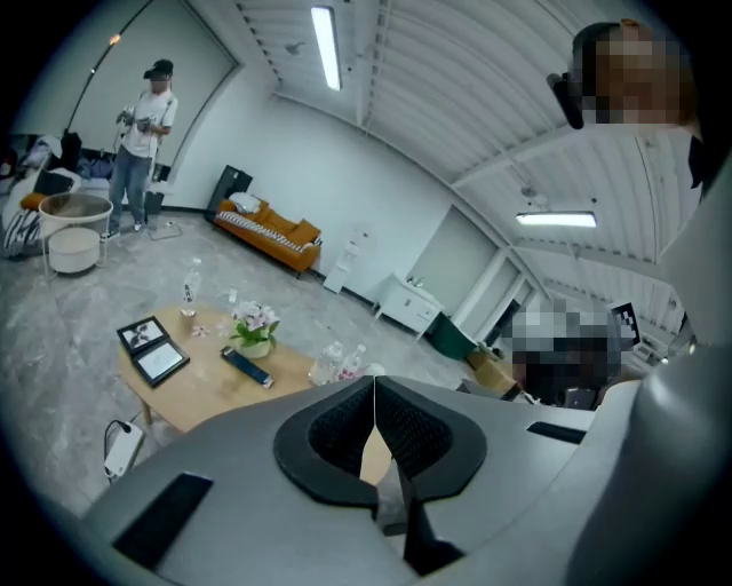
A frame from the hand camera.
Estimate depth: the spot at pixel 486,240. [feet] Number only. 10.7
Locate the orange sofa and estimate the distance from the camera (feet). 269,230, 8.0 feet
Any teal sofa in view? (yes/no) no
